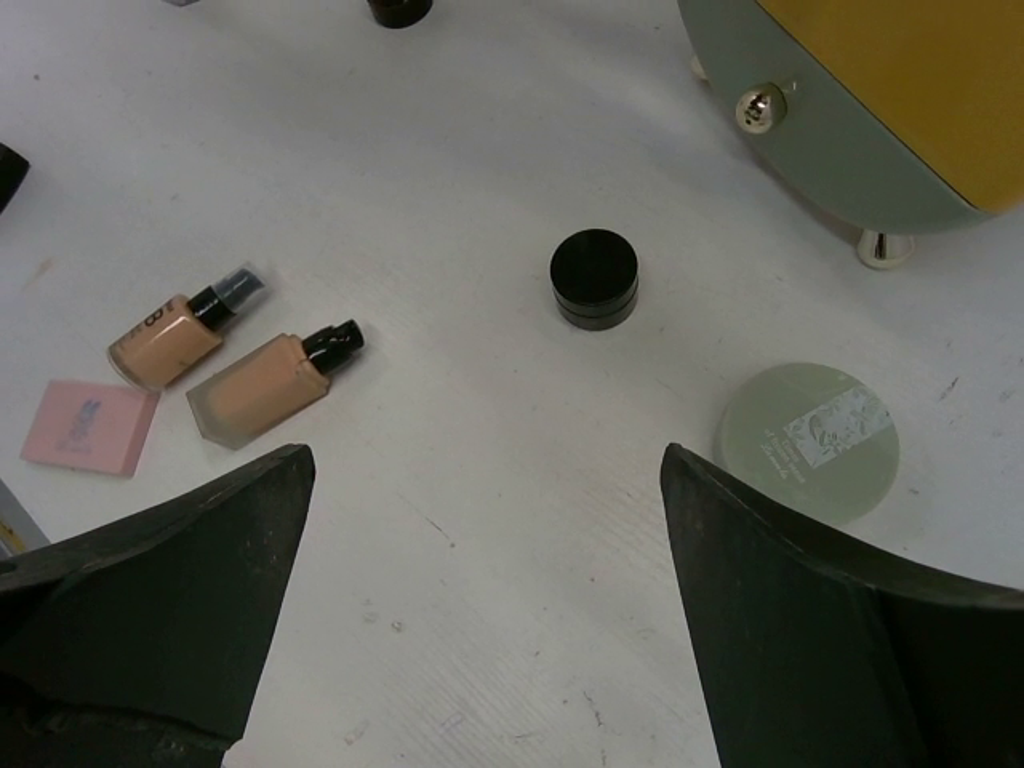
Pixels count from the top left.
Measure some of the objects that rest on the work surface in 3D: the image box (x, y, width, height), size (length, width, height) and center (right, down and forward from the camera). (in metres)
1. black object: [550, 229, 88, 102], [0.046, 0.043, 0.032], [0.045, -0.052, 0.335] m
2. black object: [302, 320, 63, 56], [0.031, 0.021, 0.027], [-0.096, -0.019, 0.354] m
3. foundation bottle: [107, 267, 157, 125], [0.093, 0.030, 0.034], [-0.184, -0.030, 0.370] m

